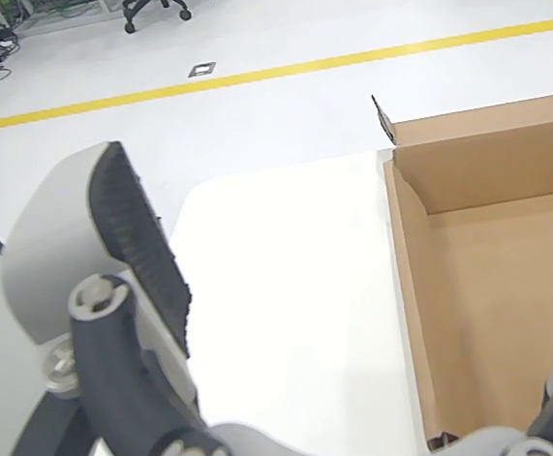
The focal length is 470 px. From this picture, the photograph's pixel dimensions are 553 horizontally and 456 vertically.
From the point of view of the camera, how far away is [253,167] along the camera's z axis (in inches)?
65.97

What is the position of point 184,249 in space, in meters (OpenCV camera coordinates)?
(-0.084, 0.019, 0.458)

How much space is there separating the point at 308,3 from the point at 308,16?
7.60 inches

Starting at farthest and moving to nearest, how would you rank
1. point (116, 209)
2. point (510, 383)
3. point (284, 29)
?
point (284, 29), point (510, 383), point (116, 209)

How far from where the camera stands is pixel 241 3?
110.65 inches

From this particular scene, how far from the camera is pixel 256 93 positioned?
2.001 meters

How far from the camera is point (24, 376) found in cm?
59.8

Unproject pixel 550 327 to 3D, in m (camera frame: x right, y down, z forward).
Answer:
(0.181, 0.069, 0.291)

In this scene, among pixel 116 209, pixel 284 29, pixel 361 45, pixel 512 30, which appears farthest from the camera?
pixel 284 29

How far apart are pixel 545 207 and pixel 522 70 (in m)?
1.550

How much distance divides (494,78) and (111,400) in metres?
1.855

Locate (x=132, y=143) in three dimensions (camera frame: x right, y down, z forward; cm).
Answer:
(-59.4, -35.2, 201.6)

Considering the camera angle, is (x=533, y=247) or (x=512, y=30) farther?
(x=512, y=30)

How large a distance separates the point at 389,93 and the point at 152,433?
1.812m

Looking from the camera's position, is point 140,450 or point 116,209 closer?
point 140,450

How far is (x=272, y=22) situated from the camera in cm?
249.4

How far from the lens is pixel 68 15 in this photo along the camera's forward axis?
3501 mm

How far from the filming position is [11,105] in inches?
105.08

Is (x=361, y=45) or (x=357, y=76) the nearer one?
(x=357, y=76)

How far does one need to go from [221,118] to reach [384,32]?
88.0cm

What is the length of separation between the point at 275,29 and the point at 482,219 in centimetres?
230.6

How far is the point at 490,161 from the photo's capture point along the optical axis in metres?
0.358

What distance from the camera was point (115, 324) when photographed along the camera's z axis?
8.9cm
